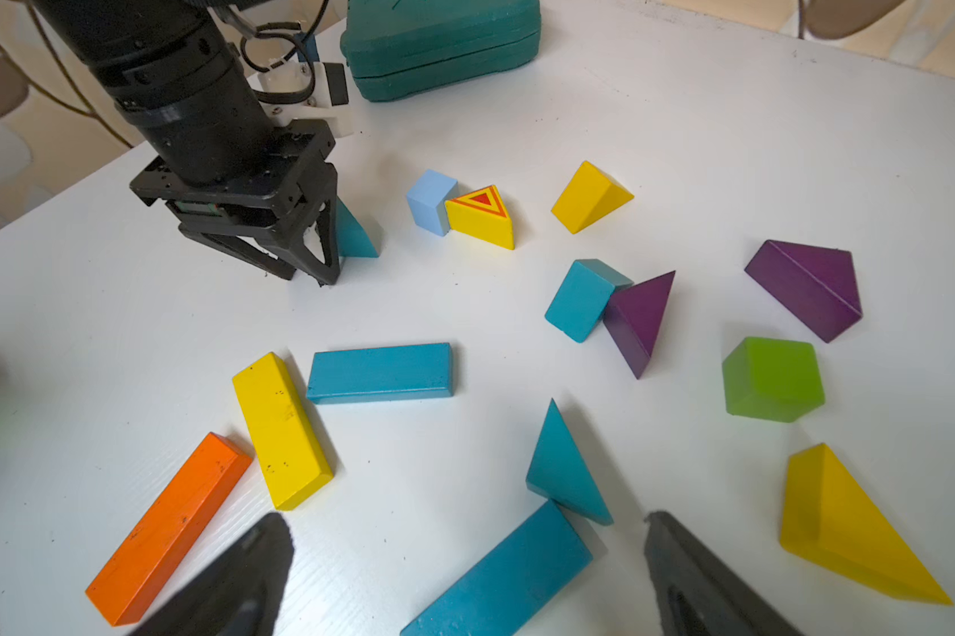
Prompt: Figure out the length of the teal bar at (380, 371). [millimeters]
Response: 92 mm

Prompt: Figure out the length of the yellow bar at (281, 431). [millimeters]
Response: 92 mm

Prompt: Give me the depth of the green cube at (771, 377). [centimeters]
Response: 18.6 cm

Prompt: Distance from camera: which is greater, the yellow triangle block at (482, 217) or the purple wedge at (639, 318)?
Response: The yellow triangle block

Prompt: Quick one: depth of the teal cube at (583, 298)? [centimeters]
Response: 23.4 cm

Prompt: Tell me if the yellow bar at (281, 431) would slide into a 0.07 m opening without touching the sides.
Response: Yes

